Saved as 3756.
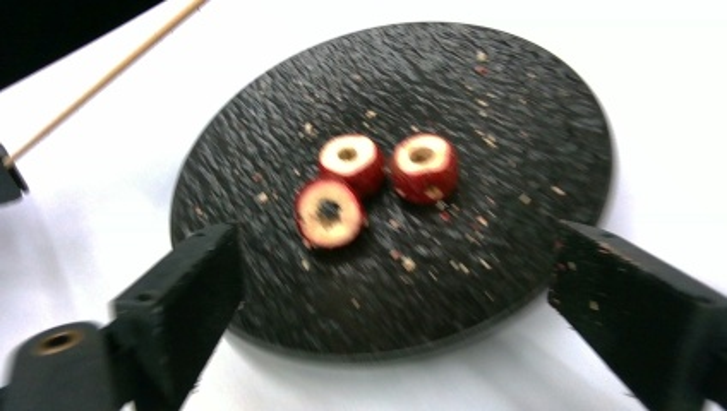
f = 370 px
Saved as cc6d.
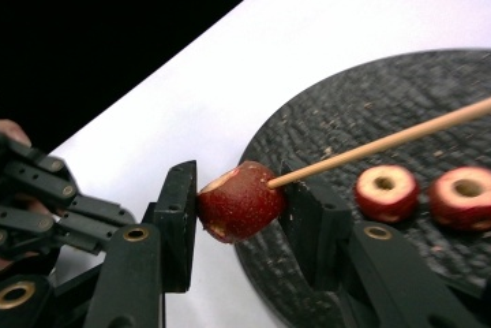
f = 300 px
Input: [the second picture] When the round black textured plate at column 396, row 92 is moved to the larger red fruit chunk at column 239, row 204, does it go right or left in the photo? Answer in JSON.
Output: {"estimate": "left"}
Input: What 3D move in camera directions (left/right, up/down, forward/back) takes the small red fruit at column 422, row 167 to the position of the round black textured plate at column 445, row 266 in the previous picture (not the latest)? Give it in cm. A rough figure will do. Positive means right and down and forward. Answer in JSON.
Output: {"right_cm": 1, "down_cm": 4, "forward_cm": -1}
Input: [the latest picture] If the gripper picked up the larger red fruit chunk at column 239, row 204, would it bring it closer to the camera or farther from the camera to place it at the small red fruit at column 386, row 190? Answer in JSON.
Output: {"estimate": "farther"}
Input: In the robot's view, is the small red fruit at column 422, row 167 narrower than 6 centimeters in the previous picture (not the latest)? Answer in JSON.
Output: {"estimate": true}
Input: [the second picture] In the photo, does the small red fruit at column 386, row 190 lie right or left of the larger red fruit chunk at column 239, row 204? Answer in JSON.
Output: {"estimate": "right"}
